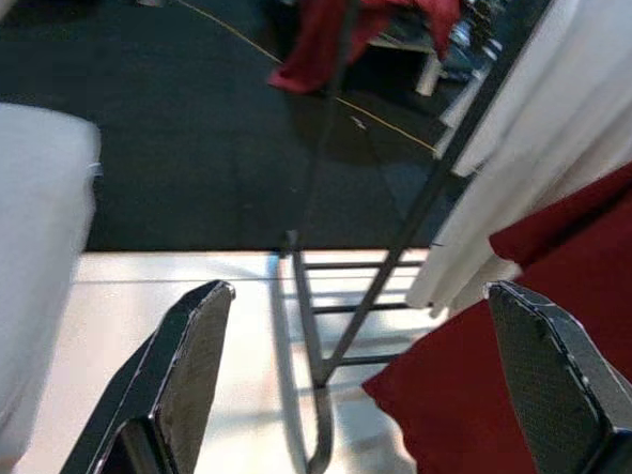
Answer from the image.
How far apart are point (x=629, y=421) and point (x=600, y=454) in real space, point to point?

7 millimetres

Tell me the distance from the viewpoint to point (x=542, y=303).

92 millimetres

Distance of point (x=600, y=454) from the lens?

66 millimetres

For this photo, is point (x=629, y=421) or point (x=609, y=85) closer to the camera?

point (x=629, y=421)

Estimate how far from the lens point (x=457, y=149) is.

413 millimetres

